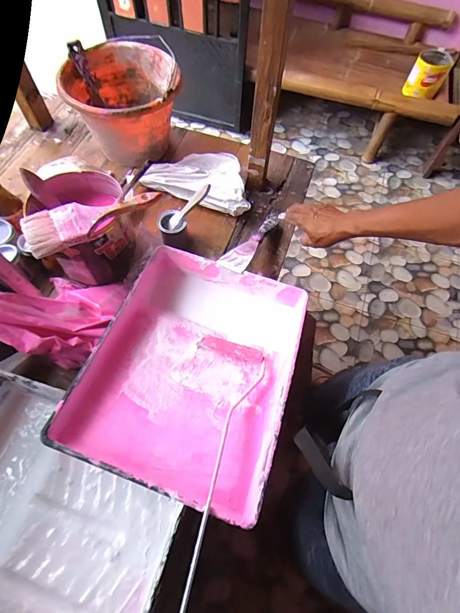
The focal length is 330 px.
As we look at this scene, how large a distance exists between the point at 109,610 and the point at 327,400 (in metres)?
0.995

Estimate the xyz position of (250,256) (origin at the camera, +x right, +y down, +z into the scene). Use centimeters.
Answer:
(3.7, -9.2, 60.9)

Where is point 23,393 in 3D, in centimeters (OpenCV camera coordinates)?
(-33.8, 14.3, 54.2)

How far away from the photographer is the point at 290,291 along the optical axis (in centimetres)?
56.7

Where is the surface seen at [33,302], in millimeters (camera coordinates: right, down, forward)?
(-321, -6, 540)

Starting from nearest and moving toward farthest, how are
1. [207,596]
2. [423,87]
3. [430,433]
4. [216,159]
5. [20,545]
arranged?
[430,433] → [20,545] → [216,159] → [207,596] → [423,87]

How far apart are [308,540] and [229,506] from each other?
21.0 centimetres

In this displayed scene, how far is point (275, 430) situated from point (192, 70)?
1.914 m

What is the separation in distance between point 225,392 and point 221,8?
68.34 inches

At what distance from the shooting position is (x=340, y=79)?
5.422ft

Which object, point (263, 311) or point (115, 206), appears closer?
point (115, 206)

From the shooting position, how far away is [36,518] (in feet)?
1.478

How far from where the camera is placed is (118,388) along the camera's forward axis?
472mm

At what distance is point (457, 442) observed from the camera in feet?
0.830

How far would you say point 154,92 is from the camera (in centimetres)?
79.0

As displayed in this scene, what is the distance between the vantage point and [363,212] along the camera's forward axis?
0.507 metres

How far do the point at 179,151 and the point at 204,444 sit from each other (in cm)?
71.1

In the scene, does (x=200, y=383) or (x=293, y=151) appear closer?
(x=200, y=383)

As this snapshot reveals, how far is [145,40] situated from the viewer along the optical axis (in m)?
0.723

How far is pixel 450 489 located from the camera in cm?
24.0

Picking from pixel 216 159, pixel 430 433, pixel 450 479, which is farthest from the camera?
pixel 216 159

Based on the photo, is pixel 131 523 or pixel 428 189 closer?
pixel 131 523

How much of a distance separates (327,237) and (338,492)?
37.5cm
